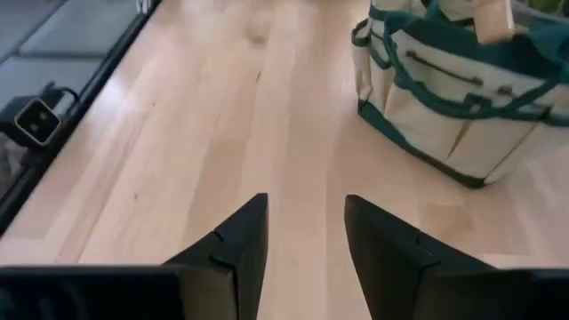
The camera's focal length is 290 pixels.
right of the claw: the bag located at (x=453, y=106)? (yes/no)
yes
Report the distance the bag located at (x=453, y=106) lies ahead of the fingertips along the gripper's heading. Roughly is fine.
approximately 0.14 metres
